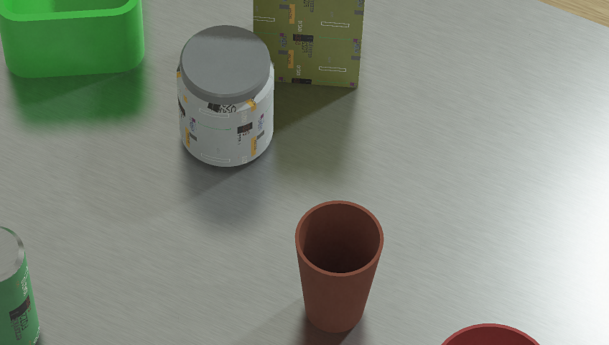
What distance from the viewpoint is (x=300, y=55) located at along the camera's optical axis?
1.711 m

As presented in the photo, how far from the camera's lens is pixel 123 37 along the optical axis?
1708 millimetres

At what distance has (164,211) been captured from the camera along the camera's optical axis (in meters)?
1.667

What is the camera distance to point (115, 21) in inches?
66.42

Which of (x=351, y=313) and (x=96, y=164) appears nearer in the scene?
(x=351, y=313)

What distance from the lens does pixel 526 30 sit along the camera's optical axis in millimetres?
1787

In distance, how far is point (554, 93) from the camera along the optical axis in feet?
5.734

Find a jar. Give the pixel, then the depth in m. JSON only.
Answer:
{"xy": [225, 95], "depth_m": 1.605}

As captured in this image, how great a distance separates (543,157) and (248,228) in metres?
0.275

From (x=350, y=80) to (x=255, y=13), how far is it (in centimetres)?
12.5

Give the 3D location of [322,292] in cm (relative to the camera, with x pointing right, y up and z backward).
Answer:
(1.5, -9.8, -153.8)

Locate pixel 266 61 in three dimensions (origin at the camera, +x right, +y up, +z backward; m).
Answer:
(-0.033, 0.095, -1.625)

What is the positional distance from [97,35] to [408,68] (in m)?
0.290

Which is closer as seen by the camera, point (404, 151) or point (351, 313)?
point (351, 313)

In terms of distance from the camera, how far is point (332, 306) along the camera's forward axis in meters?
1.557

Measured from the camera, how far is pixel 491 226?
166.6 cm

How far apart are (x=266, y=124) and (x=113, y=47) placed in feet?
0.539
